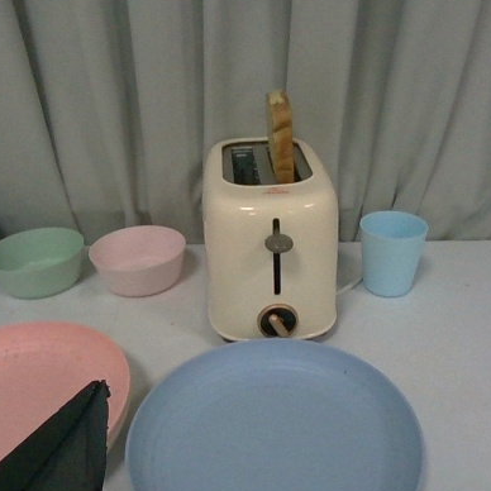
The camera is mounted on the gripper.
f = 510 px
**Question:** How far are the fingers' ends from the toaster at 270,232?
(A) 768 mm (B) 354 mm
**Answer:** B

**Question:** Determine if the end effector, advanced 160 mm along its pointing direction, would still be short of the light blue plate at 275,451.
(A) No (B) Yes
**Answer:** B

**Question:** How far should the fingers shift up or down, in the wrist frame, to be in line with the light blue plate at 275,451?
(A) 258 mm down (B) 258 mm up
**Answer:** A

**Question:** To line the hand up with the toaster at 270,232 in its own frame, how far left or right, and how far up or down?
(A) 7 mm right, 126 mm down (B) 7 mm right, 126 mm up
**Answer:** A

